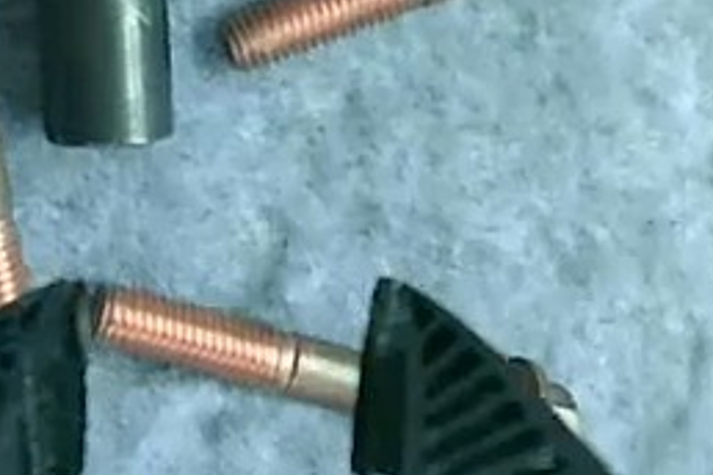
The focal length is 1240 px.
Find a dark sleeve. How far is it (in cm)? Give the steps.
Location: (103, 12)
Endpoints: (41, 20), (168, 12)
Apparent span = √((168 - 41)² + (20 - 12)²) = 127 px
Physical span ≈ 1.7 cm
Distance from the camera = focal length · physical span / apparent span = 1240 · 1.7 / 127 = 16.6 cm
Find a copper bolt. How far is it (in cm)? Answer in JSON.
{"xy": [197, 341], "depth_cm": 18.0}
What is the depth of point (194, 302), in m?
0.18
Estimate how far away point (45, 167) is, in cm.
17.9
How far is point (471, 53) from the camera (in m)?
0.19
